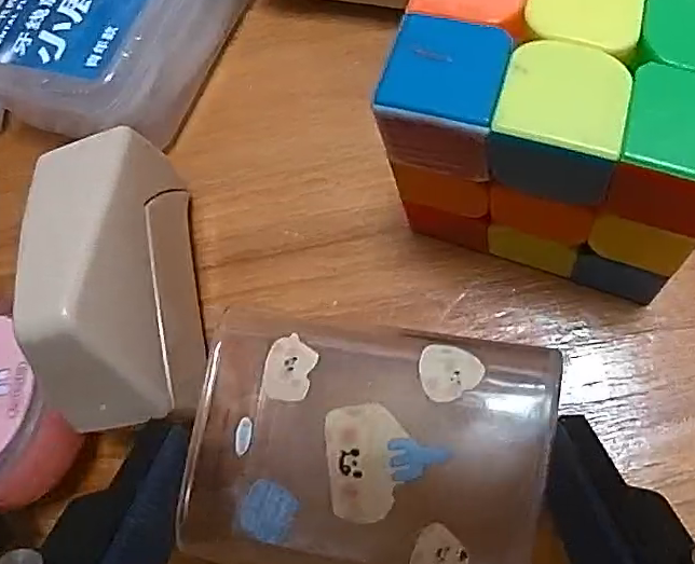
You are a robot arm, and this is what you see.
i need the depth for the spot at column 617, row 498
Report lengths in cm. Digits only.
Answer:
8.8
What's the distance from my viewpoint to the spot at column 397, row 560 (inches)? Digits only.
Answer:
3.9
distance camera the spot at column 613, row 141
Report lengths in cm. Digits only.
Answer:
8.1
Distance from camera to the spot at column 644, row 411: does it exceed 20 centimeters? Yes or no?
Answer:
No
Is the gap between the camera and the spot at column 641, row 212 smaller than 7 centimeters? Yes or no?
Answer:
No
